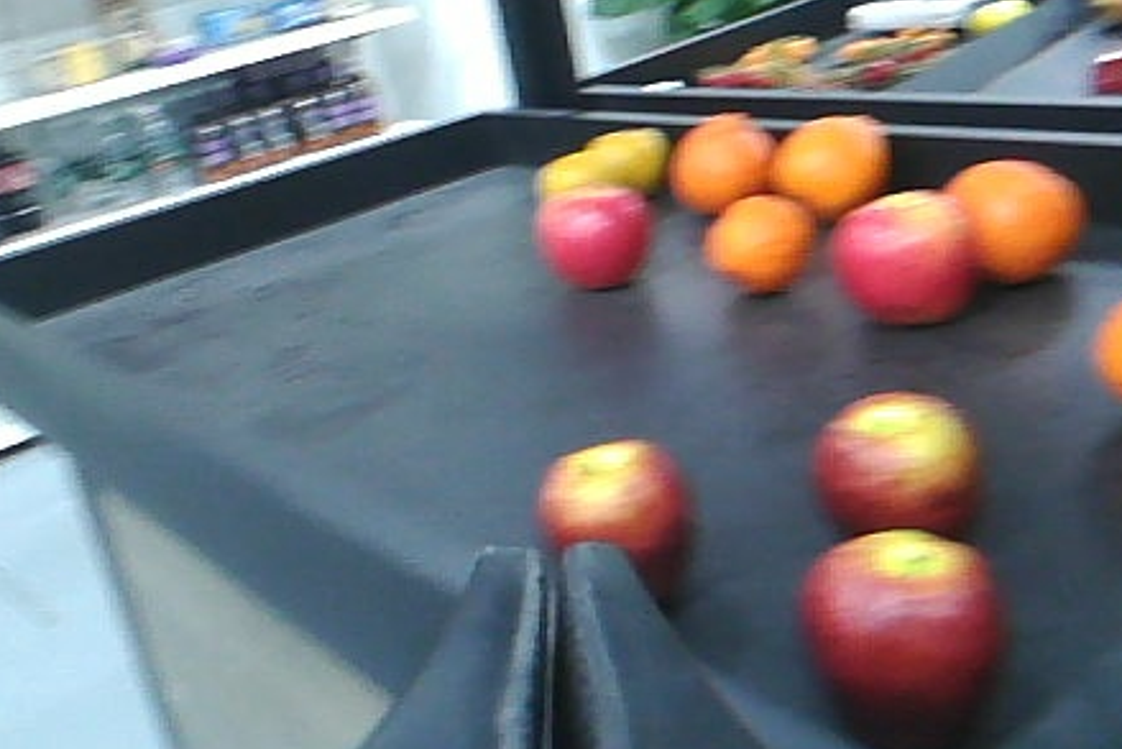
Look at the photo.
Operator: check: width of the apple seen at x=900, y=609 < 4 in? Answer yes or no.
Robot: yes
